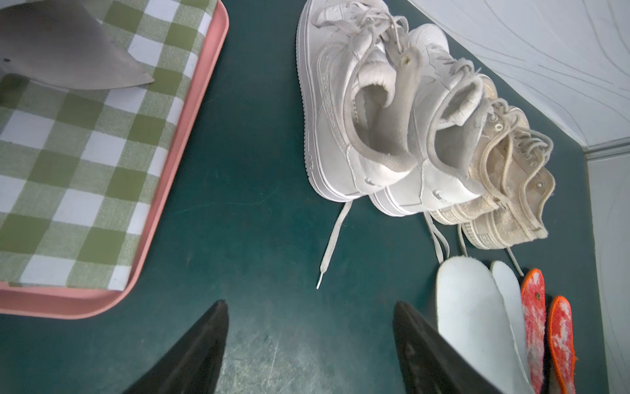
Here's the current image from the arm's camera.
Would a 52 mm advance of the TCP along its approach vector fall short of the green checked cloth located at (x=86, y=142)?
Yes.
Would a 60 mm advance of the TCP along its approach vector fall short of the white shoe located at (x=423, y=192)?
Yes.
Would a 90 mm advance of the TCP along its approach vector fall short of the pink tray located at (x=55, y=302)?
No.
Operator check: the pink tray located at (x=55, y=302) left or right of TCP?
left
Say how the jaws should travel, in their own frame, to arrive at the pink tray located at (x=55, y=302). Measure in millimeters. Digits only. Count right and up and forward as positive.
[-186, -50, 46]
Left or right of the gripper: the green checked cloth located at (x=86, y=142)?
left
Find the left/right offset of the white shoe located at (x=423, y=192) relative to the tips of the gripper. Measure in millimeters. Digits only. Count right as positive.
110
